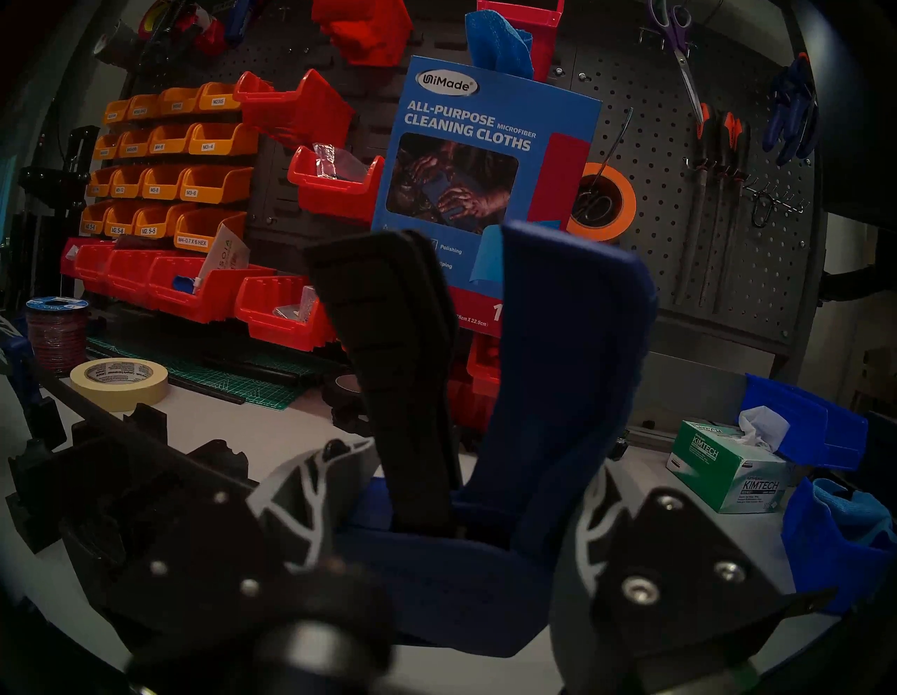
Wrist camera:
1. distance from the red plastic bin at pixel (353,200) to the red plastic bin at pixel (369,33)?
24.8 cm
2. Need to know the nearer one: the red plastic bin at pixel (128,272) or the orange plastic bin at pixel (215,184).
The red plastic bin
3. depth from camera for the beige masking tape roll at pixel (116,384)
35.2 cm
